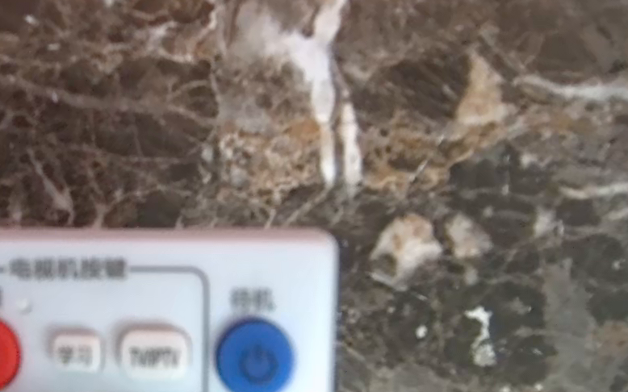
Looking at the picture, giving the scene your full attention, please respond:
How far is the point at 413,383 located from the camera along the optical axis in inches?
4.96

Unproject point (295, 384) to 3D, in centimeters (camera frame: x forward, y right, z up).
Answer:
(6.1, -0.2, -1.9)

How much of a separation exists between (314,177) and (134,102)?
0.130ft

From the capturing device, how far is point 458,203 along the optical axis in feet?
0.45

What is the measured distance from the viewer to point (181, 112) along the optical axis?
0.11 m

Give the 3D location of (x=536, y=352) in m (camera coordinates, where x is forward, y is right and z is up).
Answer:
(0.142, 0.046, -0.034)

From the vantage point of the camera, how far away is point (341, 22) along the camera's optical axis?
0.419 feet

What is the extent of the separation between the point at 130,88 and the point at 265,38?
0.099 feet

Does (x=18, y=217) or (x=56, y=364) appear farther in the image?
(x=18, y=217)

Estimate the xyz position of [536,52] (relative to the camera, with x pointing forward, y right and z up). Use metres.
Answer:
(0.152, 0.045, 0.028)

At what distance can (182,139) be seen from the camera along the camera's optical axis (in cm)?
10.7

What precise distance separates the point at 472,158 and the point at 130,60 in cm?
7.7

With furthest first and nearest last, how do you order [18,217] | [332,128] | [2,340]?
[332,128] > [18,217] > [2,340]

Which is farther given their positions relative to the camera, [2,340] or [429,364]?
[429,364]

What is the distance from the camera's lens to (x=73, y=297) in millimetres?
54

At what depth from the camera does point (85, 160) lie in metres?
0.10

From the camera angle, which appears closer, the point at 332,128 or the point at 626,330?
the point at 332,128

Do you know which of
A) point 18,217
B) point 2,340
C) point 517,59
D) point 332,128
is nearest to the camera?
point 2,340

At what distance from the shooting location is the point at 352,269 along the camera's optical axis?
122 mm

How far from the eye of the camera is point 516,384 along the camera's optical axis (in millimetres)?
139

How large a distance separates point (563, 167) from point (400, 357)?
57mm

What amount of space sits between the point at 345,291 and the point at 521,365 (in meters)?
0.05
